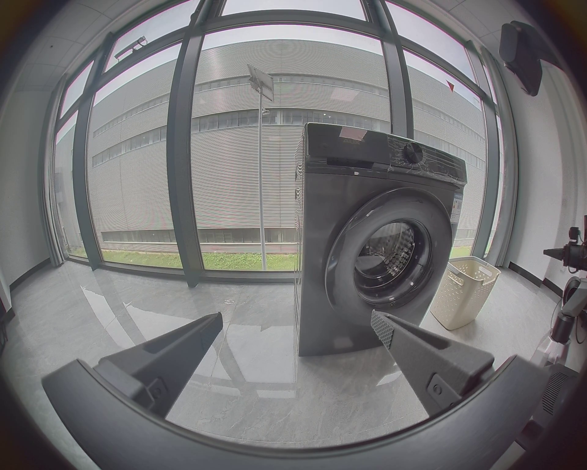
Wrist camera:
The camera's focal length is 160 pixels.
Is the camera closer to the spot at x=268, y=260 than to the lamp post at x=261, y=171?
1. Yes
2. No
2. No
